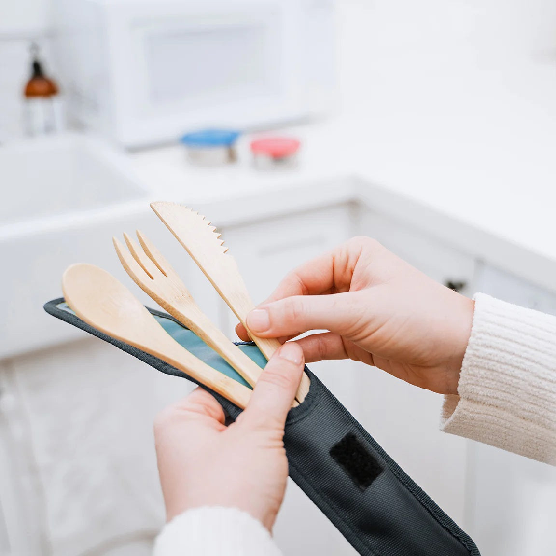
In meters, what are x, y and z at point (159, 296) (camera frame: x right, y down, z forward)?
(-0.10, 0.02, 0.51)

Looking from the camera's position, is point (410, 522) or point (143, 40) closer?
point (410, 522)

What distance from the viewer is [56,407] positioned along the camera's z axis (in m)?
0.89

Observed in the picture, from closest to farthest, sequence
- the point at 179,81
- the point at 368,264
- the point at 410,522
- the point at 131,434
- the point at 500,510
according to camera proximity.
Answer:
the point at 410,522 → the point at 368,264 → the point at 500,510 → the point at 131,434 → the point at 179,81

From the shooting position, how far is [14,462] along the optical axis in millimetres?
880

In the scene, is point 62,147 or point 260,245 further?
point 62,147

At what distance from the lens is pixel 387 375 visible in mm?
981

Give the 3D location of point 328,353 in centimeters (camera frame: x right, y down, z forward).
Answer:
(5, 7, 62)

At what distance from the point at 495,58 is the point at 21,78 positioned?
112 cm

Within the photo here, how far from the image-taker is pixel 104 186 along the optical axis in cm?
107

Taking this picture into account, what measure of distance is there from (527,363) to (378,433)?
56 cm

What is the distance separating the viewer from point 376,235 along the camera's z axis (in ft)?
3.16

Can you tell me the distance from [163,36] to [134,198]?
31 cm

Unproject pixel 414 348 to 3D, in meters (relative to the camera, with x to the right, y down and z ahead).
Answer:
(0.12, 0.06, 0.55)

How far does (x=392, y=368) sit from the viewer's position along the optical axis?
0.65m

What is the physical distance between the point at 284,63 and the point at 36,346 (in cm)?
67

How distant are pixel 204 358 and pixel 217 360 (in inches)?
0.4

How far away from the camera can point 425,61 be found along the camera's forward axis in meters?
1.51

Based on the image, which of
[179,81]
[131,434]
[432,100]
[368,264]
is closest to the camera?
[368,264]

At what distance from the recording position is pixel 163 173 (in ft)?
3.27

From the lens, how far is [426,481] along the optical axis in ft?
3.16

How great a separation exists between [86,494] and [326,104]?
0.82 m

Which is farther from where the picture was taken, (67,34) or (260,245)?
(67,34)
